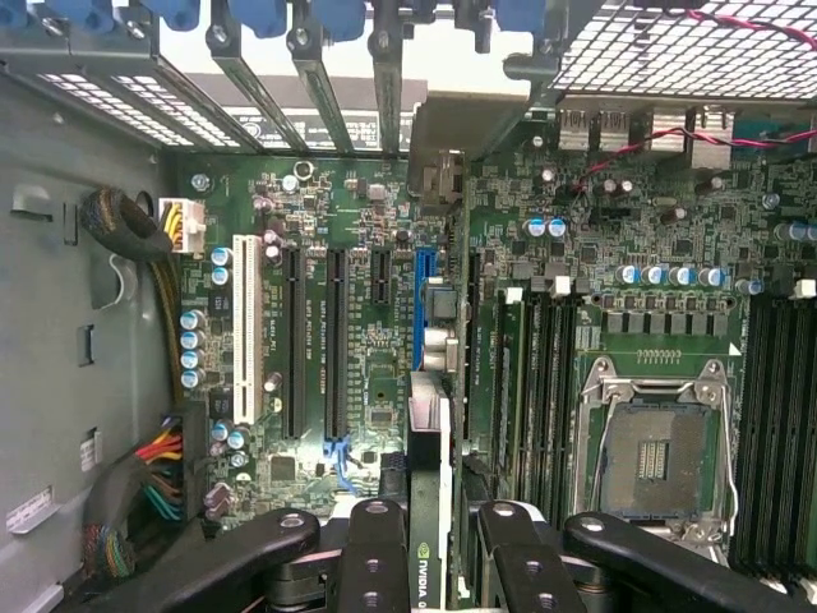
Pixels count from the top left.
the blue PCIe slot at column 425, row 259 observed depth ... 0.233m
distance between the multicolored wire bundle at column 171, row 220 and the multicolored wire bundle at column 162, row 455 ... 0.098m
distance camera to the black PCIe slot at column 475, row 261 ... 0.232m
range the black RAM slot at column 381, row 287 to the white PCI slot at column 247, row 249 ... 0.062m
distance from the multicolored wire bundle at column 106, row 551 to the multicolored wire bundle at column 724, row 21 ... 0.248m
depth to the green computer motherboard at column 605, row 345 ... 0.243m
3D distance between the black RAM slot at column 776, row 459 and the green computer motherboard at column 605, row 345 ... 0.106m
